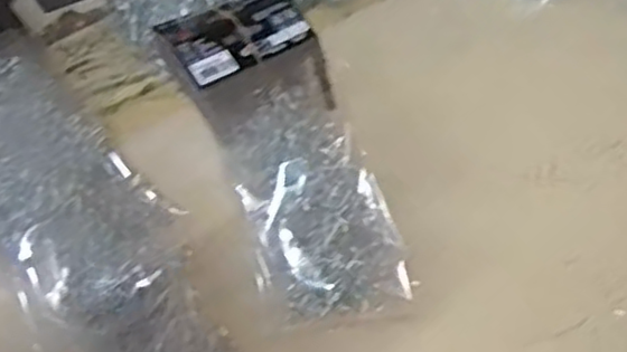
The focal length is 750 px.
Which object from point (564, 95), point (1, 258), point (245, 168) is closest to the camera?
point (1, 258)

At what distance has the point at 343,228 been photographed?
499mm

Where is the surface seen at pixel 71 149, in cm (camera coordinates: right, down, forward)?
(-16.4, -1.8, 49.8)

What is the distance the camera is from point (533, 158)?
22.55 inches

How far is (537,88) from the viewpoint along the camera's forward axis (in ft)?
2.022

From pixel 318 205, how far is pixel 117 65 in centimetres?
21.3

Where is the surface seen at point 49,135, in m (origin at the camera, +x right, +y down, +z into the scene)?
(-0.178, -0.027, 0.497)

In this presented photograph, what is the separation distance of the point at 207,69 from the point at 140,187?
0.301 ft

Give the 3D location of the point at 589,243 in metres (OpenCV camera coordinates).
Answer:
(0.193, 0.047, 0.531)

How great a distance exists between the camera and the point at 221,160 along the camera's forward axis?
54.2 cm

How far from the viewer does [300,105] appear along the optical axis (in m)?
0.543

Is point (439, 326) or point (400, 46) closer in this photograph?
point (439, 326)

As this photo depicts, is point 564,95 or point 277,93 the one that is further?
point 564,95

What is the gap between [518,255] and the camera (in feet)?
1.711

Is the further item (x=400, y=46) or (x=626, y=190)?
(x=400, y=46)

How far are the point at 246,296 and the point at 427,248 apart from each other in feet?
0.421

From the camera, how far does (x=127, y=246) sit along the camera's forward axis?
0.473m

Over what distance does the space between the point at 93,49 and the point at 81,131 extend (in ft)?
0.384

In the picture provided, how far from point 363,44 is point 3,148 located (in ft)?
0.958

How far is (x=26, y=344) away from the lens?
443mm

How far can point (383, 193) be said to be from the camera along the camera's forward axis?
1.713 feet

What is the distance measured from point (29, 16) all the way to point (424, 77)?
331mm

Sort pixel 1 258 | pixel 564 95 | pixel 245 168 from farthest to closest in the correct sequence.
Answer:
pixel 564 95 → pixel 245 168 → pixel 1 258
